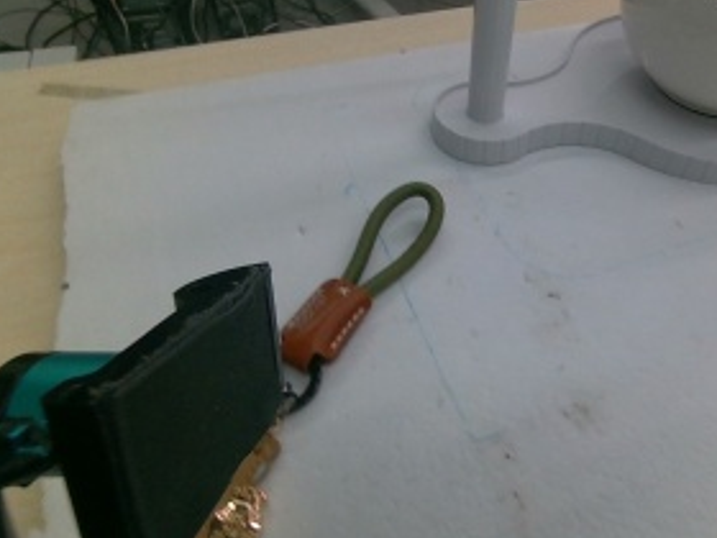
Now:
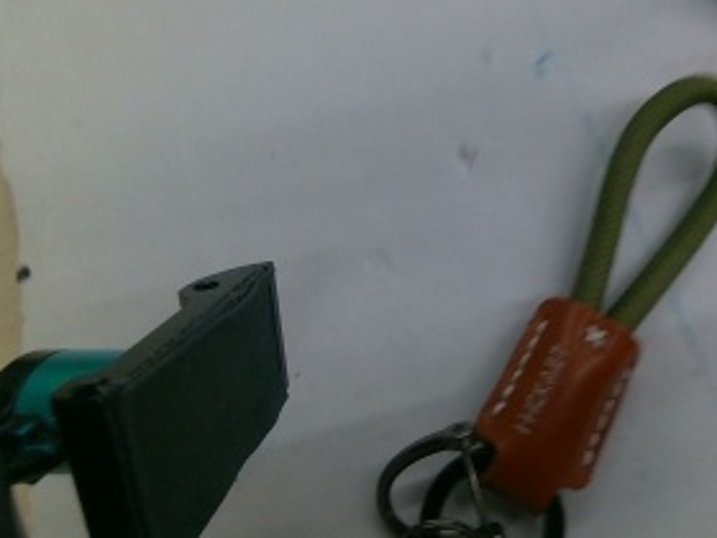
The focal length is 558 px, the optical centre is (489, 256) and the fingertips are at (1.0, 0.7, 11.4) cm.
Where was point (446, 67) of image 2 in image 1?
[297, 193]
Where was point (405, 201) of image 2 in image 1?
[266, 251]
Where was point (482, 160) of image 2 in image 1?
[310, 232]
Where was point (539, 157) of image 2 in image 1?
[338, 228]
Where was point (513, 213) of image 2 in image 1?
[321, 253]
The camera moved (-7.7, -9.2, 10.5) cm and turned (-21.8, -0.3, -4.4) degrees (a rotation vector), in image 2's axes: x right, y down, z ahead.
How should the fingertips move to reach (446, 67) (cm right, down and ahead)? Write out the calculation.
In image 1: (297, 193)
Lens distortion: small
With the camera's turn undone = (297, 193) rotated by (21.8, 0.3, 4.4) degrees = (290, -61)
Shift in x = 290 - 446 = -156 px
Pixels from centre = 290 - 489 = -199 px
Depth = (focal length · move right - pixels from centre · move ahead) / shift = (558 · (-7.7) - (-199) · 10.5) / (-156) = (-4296.6 - (-2089.5)) / (-156) = -2207.1 / (-156) = 14.1 cm
Right of the camera = (x - centre x) · depth / focal length = (446 - 489) · 14.1 / 558 = -1.1 cm
Down from the camera = (y - centre y) · depth / focal length = (67 - 256) · 14.1 / 558 = -4.8 cm
Offset = (right, down, depth) - fingertips = (-1.1, -4.8, 14.1) - (1.0, 0.7, 11.4) = (-2.1, -5.5, 2.7) cm
If I closed now, would that point be between the fingertips? no
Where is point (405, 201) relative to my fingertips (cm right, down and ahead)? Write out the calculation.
In image 1: (266, 251)
Lens distortion: small
With the camera's turn undone = (266, 251) rotated by (21.8, 0.3, 4.4) degrees = (260, 8)
Shift in y = 8 - 201 = -193 px
Pixels from centre = 8 - 256 = -248 px
Depth = (focal length · move down - pixels from centre · move ahead) / shift = (558 · (-9.2) - (-248) · 10.5) / (-193) = (-5133.6 - (-2604)) / (-193) = -2529.6 / (-193) = 13.1 cm
Right of the camera = (x - centre x) · depth / focal length = (405 - 489) · 13.1 / 558 = -2.0 cm
Down from the camera = (y - centre y) · depth / focal length = (201 - 256) · 13.1 / 558 = -1.3 cm
Offset = (right, down, depth) - fingertips = (-2.0, -1.3, 13.1) - (1.0, 0.7, 11.4) = (-3.0, -2.0, 1.7) cm
If I closed now, would that point be between the fingertips? no
